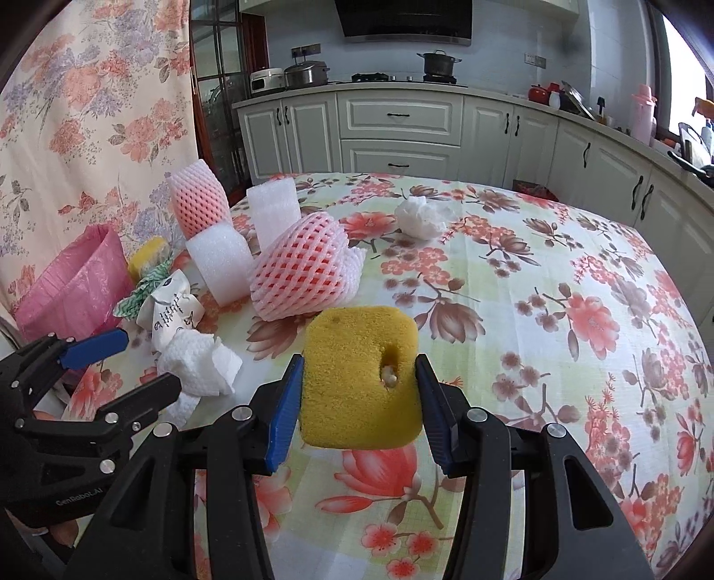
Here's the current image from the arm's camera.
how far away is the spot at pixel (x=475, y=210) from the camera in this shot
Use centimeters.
~36.3 centimeters
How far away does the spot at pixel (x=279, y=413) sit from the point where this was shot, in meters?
~0.078 meters
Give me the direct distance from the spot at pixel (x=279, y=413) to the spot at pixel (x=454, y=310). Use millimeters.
~189 millimeters
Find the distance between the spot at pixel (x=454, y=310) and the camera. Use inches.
~9.1 inches
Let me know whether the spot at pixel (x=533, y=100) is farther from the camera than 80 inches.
Nope
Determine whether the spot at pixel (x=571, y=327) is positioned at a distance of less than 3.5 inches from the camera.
Nope
